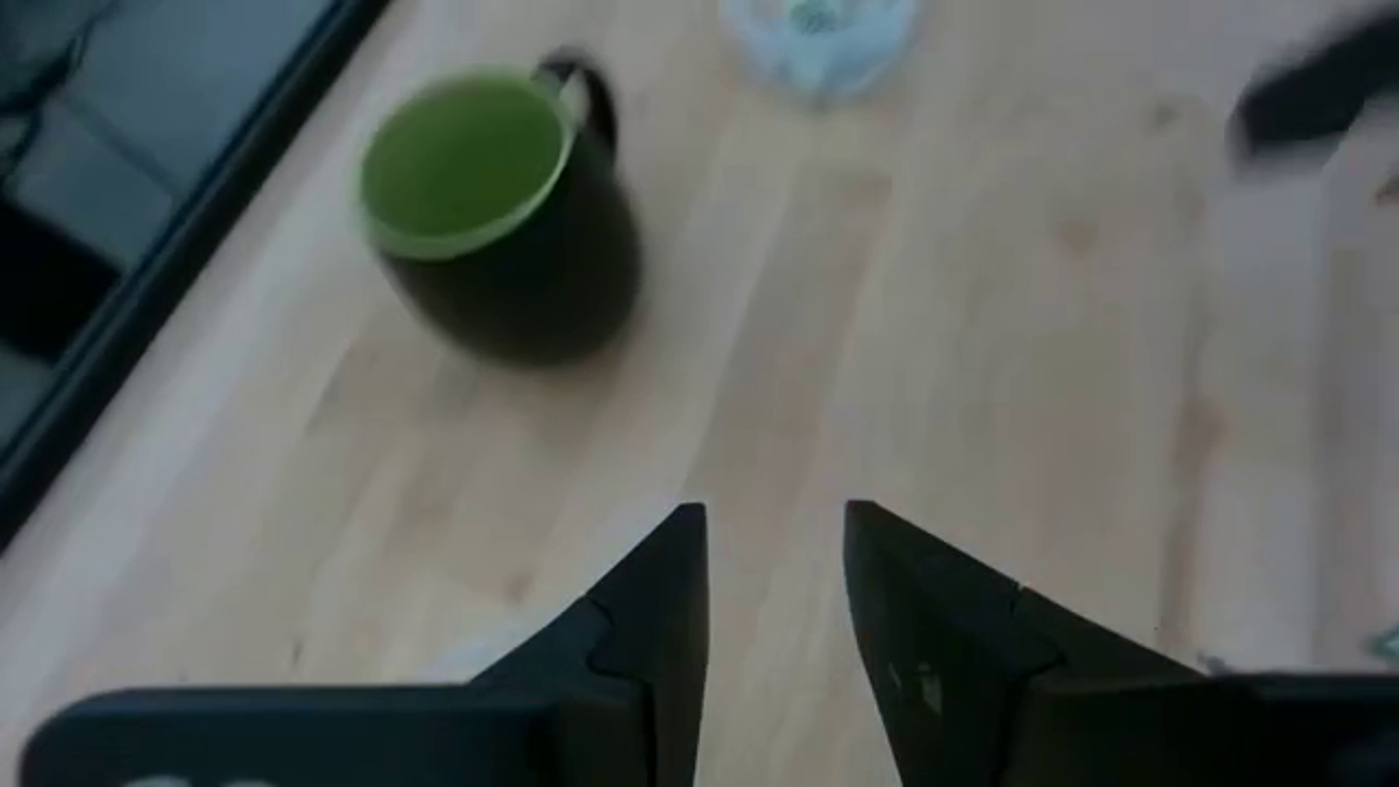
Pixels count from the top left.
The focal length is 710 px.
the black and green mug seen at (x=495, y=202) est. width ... 9.1 cm
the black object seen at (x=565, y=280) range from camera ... 26.3 cm
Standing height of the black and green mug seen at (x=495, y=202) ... 10.4 cm
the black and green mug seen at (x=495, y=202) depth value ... 28.9 cm
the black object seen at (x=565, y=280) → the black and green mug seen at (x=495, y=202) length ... 5.6 cm
